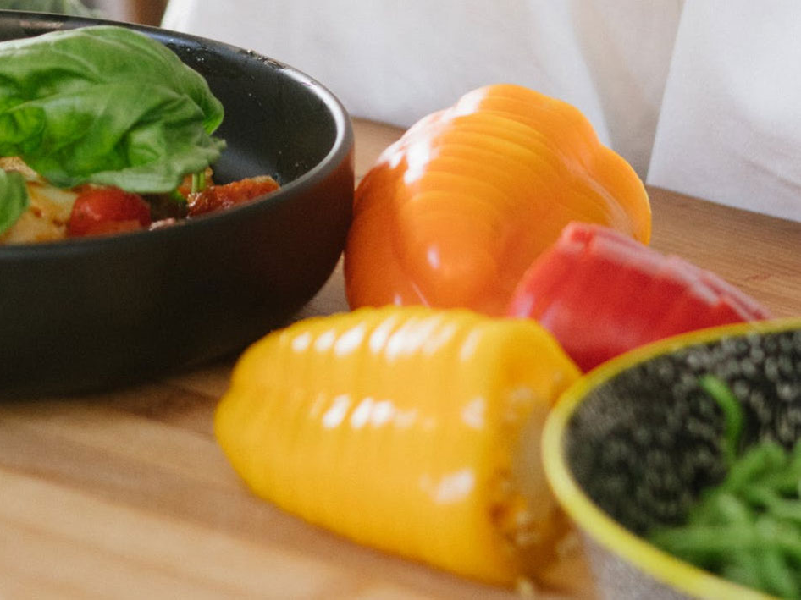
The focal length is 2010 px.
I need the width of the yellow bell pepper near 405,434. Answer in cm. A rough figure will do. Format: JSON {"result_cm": 8}
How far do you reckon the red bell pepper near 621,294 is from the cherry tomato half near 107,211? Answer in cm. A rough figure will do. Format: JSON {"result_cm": 14}
